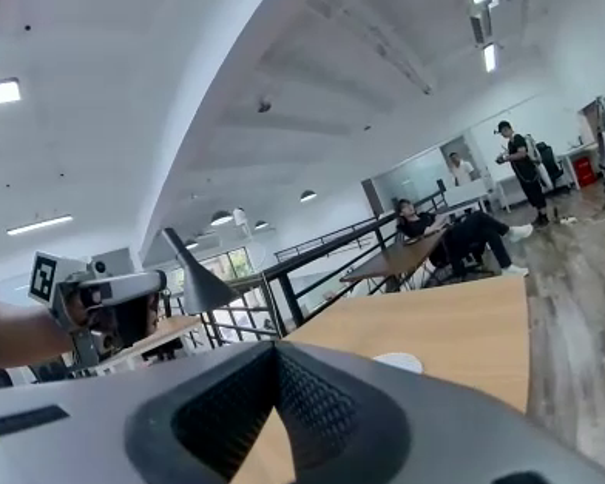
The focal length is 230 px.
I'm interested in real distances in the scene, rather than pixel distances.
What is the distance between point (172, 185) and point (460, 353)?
267.6cm

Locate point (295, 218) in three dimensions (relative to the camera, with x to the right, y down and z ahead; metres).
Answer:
(-0.197, -0.697, 6.745)

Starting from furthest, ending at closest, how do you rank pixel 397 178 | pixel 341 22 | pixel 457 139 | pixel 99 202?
pixel 397 178, pixel 457 139, pixel 99 202, pixel 341 22

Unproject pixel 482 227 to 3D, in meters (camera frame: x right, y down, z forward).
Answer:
(1.777, -0.127, 2.030)

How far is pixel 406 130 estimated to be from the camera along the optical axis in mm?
5853

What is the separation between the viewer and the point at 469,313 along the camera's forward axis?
0.563 m

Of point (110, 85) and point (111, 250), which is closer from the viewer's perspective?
point (110, 85)

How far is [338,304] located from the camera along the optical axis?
1.114 meters

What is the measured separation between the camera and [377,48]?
2914 mm

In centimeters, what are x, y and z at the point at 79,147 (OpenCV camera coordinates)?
(-356.9, -152.5, 259.9)

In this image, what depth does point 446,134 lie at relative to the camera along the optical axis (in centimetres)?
513.1

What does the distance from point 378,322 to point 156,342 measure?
175.8 centimetres

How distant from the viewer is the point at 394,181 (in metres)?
6.735

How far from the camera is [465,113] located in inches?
182.05

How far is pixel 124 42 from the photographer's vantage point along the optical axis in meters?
1.533

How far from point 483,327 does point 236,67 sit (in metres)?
1.571

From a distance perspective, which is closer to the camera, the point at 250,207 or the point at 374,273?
the point at 374,273

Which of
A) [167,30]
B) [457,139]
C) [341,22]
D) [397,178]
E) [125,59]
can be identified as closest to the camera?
[167,30]

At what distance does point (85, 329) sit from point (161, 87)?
260.3 cm

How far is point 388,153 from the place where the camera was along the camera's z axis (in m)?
6.456

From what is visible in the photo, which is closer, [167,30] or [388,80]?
[167,30]

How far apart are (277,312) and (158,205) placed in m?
2.289

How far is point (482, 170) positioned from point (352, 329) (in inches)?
241.06
